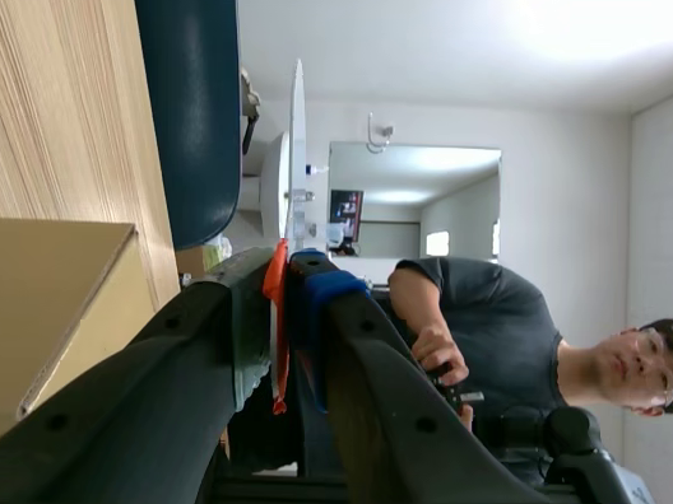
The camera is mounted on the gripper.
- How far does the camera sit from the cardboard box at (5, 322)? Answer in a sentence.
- The range from the camera to the cardboard box at (5, 322) is 6.3 in.
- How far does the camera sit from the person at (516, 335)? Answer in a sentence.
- The range from the camera to the person at (516, 335) is 40.9 in.
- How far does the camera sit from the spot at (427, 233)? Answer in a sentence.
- The range from the camera to the spot at (427, 233) is 121.2 in.
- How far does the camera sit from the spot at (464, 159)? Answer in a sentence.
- The range from the camera to the spot at (464, 159) is 104.3 in.
